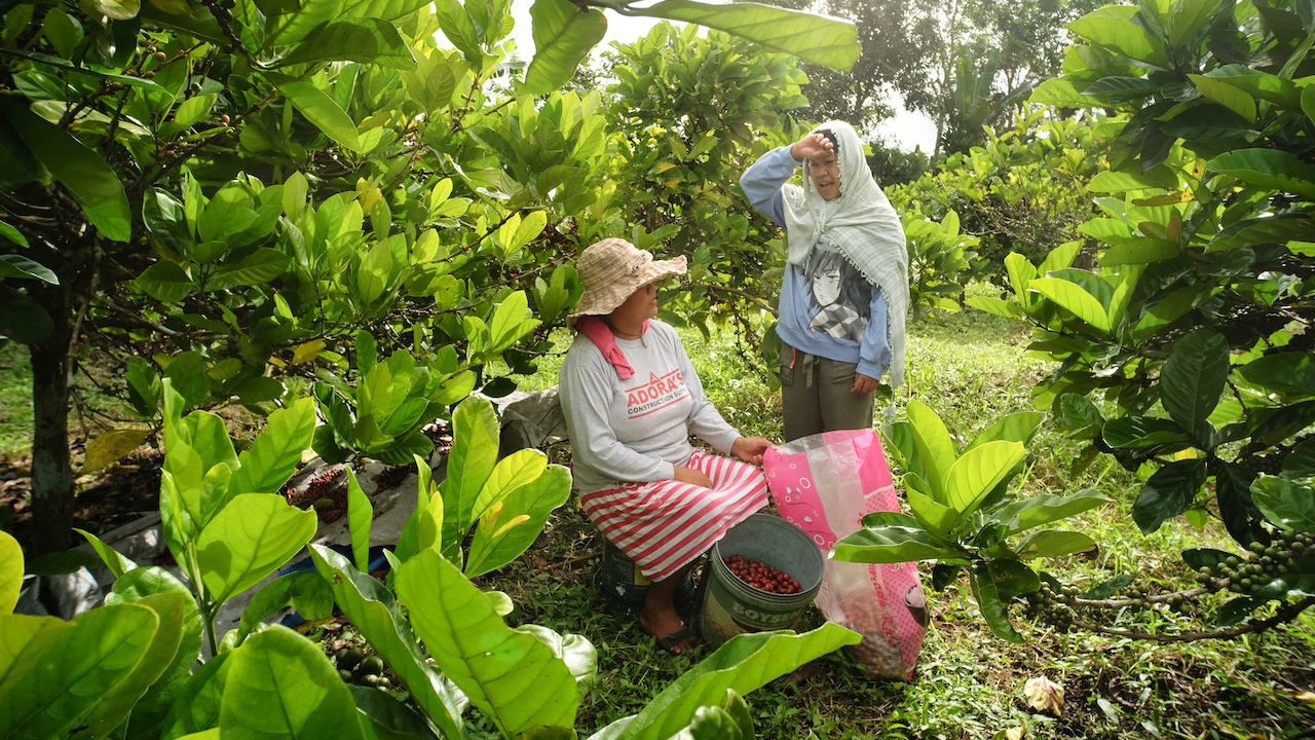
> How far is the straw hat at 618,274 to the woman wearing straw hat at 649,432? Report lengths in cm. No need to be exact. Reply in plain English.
Around 48 cm.
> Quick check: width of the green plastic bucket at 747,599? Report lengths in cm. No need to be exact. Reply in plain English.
My estimate is 30 cm.
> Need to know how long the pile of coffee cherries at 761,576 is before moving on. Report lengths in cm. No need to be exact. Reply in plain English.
Maybe 24 cm.
